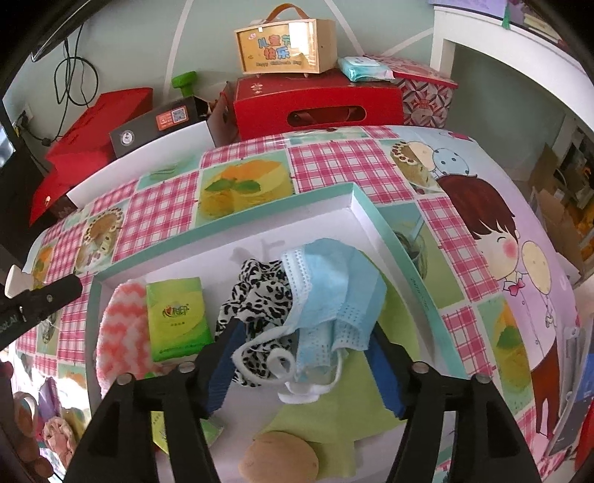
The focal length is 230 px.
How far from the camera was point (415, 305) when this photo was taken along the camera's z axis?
0.493ft

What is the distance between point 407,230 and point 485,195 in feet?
0.46

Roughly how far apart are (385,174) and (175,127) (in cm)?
34.8

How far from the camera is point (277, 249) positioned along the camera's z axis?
0.654 feet

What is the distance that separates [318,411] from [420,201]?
222 millimetres

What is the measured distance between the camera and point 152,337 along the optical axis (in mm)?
128

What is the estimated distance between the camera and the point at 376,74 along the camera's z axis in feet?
1.05

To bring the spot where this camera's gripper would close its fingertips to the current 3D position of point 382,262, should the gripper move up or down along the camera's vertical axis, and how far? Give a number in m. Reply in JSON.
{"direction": "up", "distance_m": 0.036}

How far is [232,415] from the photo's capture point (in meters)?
0.13

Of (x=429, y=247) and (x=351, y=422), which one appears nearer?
(x=351, y=422)

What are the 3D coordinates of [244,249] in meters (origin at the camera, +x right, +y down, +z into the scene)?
(-0.051, -0.011, 0.202)

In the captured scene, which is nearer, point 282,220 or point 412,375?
point 412,375

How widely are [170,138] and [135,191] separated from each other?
0.365ft

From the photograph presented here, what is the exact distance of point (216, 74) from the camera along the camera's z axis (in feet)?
1.41

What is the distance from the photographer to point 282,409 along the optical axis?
12.4cm

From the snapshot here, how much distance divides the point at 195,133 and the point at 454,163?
0.40 m

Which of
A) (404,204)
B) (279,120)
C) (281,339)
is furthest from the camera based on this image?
(279,120)

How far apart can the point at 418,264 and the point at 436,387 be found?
14.2 cm

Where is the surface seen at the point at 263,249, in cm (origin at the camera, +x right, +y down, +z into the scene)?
(-3.3, -1.1, 20.0)

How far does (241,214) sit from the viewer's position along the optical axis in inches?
7.41

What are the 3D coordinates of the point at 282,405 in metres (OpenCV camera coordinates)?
(-0.013, 0.098, 0.135)

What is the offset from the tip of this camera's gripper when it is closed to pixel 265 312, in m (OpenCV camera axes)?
(-0.022, -0.007, 0.001)

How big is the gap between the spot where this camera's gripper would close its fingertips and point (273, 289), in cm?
3.0

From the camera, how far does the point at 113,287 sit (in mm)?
189

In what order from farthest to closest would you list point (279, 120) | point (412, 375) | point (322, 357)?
point (279, 120) → point (322, 357) → point (412, 375)

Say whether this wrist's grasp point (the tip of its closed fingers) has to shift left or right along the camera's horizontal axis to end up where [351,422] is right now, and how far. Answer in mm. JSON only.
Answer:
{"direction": "right", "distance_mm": 31}

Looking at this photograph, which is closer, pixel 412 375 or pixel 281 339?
pixel 412 375
